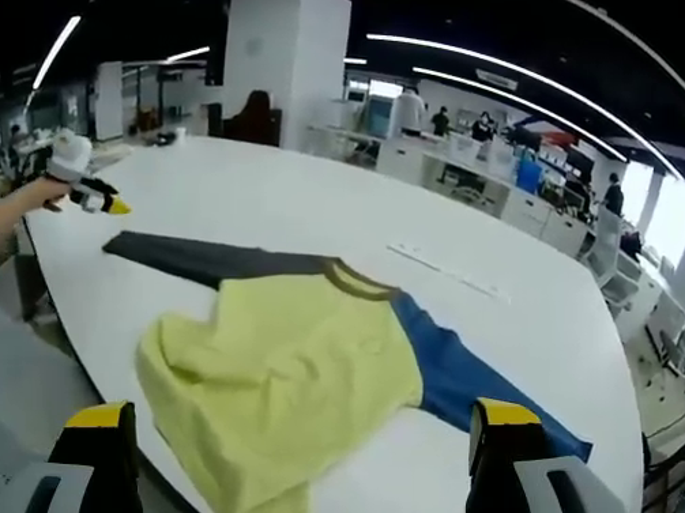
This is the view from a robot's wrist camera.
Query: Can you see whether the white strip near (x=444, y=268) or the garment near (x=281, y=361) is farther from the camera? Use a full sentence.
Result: When the white strip near (x=444, y=268) and the garment near (x=281, y=361) are compared by camera distance, the farther is the white strip.
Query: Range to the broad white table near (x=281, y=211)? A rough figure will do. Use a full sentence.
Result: The range from the camera to the broad white table near (x=281, y=211) is 70 centimeters.
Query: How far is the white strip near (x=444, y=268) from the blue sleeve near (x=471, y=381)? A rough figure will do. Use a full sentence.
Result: The segment joining the white strip near (x=444, y=268) and the blue sleeve near (x=471, y=381) has a length of 30 centimeters.
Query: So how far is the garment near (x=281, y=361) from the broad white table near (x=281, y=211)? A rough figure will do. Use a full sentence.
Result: From the garment near (x=281, y=361) to the broad white table near (x=281, y=211) it is 45 centimeters.
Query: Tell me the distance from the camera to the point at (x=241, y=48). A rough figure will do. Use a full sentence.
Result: The image puts the point at (x=241, y=48) at a depth of 251 centimeters.
